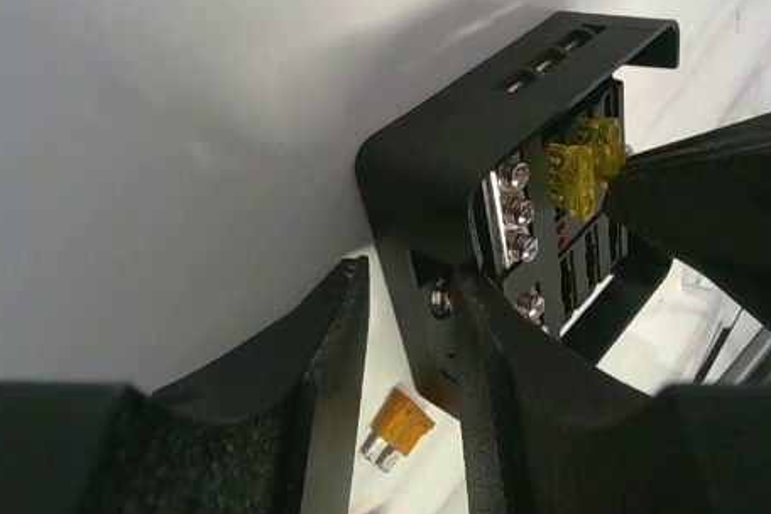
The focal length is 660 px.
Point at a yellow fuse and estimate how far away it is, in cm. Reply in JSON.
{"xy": [399, 426], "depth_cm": 17.8}
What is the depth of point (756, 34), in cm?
31.3
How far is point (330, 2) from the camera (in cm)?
12.9
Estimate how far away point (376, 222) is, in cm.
15.0
